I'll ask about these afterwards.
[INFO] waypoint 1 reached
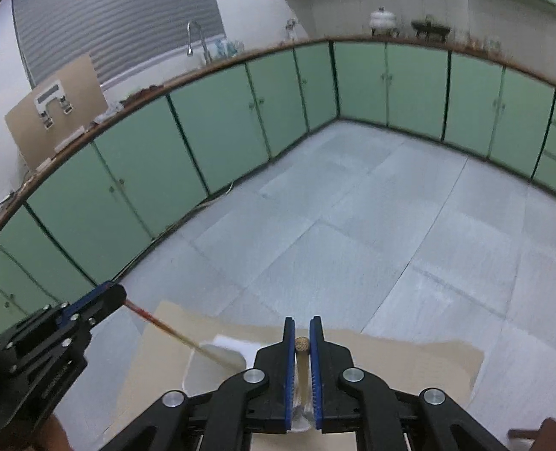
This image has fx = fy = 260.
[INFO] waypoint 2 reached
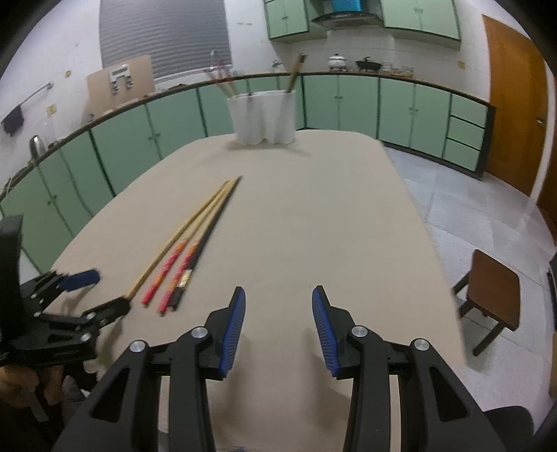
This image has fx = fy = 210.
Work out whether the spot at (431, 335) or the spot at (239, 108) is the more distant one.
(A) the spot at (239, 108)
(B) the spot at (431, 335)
A
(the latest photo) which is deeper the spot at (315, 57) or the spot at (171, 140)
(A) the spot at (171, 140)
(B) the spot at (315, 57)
B
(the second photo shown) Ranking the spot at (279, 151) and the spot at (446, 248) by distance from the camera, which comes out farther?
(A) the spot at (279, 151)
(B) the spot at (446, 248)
B
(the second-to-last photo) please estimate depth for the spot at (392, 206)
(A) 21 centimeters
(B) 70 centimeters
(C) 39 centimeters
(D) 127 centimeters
D
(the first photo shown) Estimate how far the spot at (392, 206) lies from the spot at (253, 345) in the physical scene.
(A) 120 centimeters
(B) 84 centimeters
A
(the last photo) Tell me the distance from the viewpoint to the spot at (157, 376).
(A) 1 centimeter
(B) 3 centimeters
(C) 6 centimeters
C
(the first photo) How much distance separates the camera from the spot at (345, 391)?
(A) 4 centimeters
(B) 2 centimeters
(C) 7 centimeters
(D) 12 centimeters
C
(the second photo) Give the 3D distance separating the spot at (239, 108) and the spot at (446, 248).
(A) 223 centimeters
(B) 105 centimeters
B
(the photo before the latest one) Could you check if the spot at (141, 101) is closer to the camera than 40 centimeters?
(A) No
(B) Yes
A
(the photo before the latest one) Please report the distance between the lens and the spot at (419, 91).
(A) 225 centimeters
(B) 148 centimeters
B
